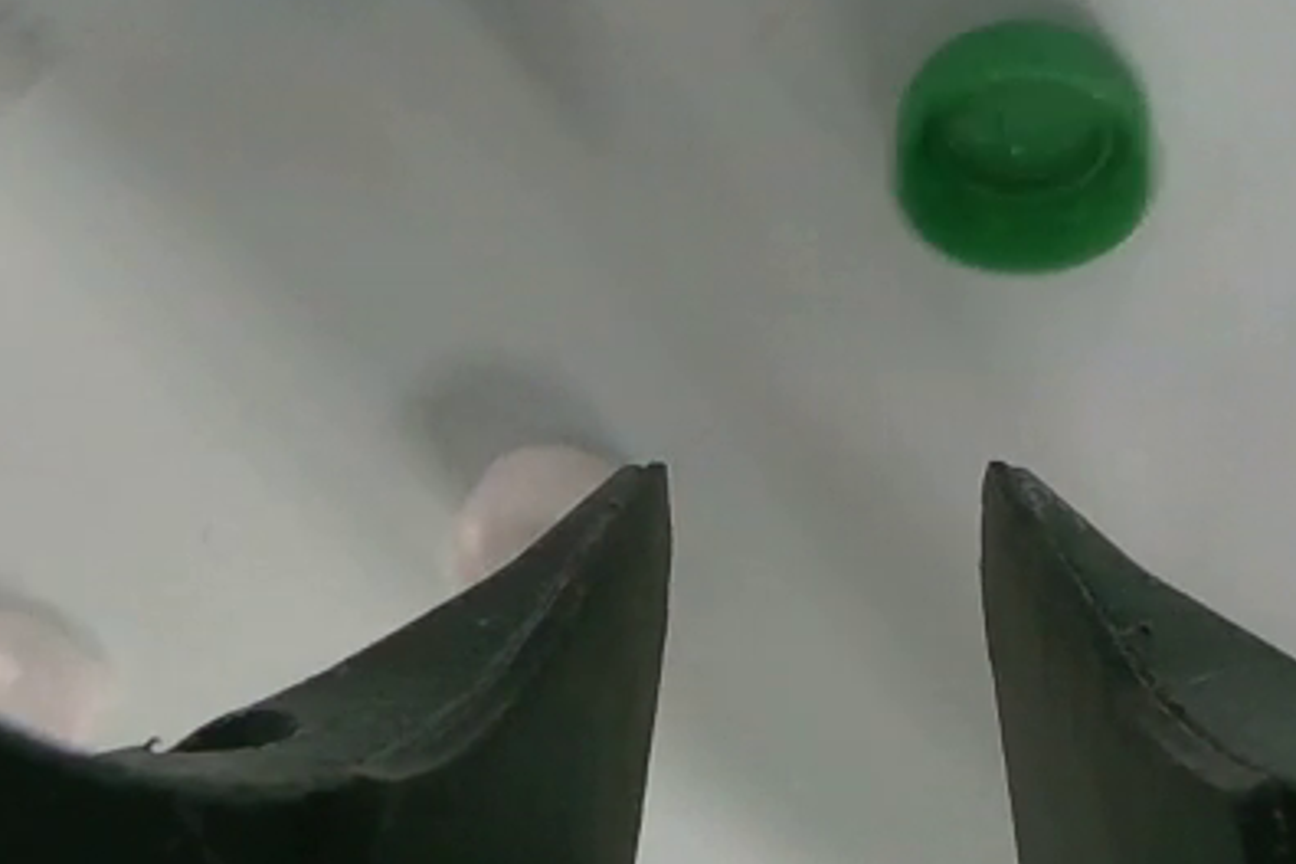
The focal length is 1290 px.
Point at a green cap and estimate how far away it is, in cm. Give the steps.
Location: (1026, 126)
Edge pixels: (898, 145), (1150, 145)
Size in the image = 1150 - 898 = 252 px
True size ~ 3.1 cm
Depth = focal length * true size / size in the image = 1290 * 3.1 / 252 = 15.9 cm
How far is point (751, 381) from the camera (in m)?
0.187
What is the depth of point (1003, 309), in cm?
17.4
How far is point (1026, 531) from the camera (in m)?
0.120
